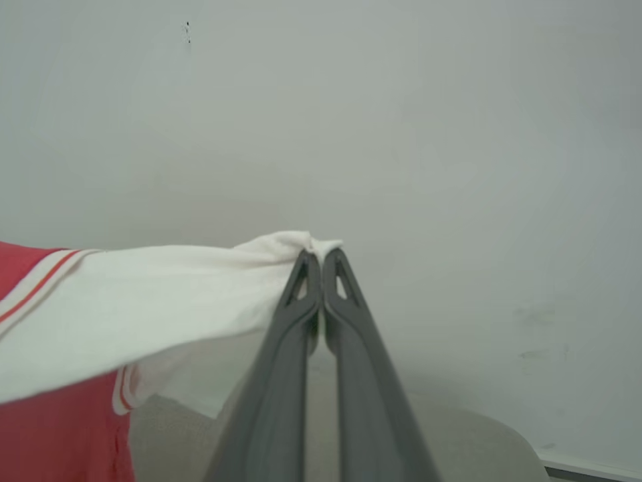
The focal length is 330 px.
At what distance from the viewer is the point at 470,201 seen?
0.53 m

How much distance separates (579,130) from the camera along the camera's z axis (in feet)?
1.49

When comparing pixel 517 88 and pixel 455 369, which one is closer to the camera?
pixel 517 88

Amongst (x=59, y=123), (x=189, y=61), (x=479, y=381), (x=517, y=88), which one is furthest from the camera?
(x=479, y=381)

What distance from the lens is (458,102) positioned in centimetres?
46.5

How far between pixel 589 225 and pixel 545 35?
0.29 m

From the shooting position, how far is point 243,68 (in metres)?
0.50

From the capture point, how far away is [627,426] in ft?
2.25

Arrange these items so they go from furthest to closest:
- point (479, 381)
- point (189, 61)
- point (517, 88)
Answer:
point (479, 381)
point (189, 61)
point (517, 88)

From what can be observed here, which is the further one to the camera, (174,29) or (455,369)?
(455,369)

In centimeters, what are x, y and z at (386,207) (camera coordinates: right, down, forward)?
(11.1, -5.7, 55.7)

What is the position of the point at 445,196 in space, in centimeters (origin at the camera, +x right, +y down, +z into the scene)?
(20.2, -7.3, 53.1)

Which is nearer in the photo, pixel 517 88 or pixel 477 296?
pixel 517 88

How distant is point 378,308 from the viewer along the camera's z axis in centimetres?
65.5

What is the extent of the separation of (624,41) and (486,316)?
1.528 feet

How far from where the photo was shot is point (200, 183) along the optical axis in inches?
23.57

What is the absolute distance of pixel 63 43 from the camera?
0.52 meters

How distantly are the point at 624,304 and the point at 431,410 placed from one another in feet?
1.30

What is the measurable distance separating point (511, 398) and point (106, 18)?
3.445 feet

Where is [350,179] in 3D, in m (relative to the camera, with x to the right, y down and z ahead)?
(0.050, -0.103, 0.546)

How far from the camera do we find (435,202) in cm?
53.8

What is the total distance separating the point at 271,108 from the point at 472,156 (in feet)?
1.05

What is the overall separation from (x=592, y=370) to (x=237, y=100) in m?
0.84
